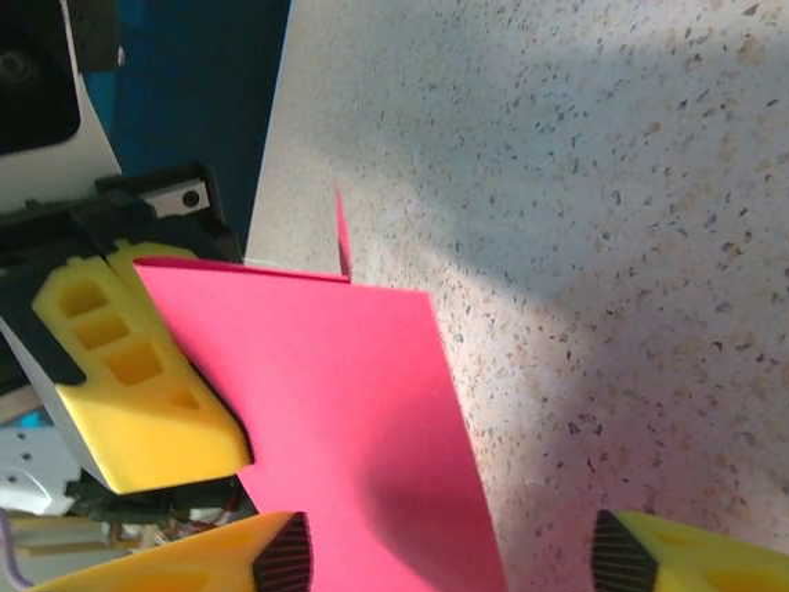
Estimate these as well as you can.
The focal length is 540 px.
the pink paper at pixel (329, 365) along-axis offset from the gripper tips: 8 mm
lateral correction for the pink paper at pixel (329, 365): Left
